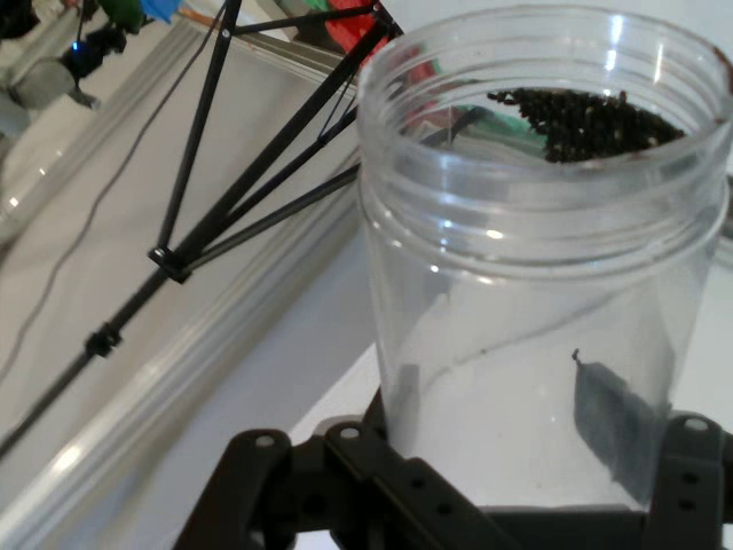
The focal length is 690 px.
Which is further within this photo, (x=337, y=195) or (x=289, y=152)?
(x=289, y=152)

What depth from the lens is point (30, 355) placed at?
2070 mm

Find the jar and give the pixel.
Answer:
[540,287]

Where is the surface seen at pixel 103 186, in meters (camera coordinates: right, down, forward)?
(-0.906, -0.309, 2.408)

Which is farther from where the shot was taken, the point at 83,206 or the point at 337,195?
the point at 83,206

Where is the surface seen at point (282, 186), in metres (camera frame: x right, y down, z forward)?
(-0.166, -0.177, 1.366)

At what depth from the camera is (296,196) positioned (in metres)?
1.313

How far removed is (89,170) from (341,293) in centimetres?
187.3

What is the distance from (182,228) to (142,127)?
0.892 metres

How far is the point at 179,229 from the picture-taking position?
1.700 meters

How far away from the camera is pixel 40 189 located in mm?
2930

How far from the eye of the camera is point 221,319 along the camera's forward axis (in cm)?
117.6

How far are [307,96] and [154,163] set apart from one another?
771mm

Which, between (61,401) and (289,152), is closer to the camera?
(289,152)

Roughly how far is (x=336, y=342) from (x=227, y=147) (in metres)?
0.879

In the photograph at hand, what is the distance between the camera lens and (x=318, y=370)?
3.388ft

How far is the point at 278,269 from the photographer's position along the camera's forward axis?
3.832ft

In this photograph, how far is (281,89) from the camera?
171.7 centimetres
